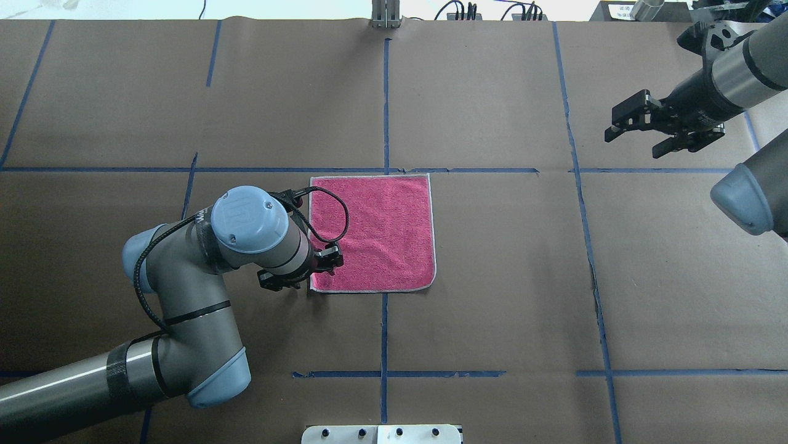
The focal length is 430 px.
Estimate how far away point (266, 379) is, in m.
0.752
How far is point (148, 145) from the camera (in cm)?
90.8
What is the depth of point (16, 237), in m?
0.829
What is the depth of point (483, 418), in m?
0.735
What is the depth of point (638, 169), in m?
0.901
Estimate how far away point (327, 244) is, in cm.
71.0
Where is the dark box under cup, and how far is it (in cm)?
(635, 10), 109.0 cm
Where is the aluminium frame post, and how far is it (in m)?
(385, 14), 0.992 m
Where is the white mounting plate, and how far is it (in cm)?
(420, 434), 71.0 cm
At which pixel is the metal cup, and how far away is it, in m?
(643, 10), 1.079 m
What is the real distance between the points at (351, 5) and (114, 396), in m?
1.090
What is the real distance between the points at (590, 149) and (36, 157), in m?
1.165
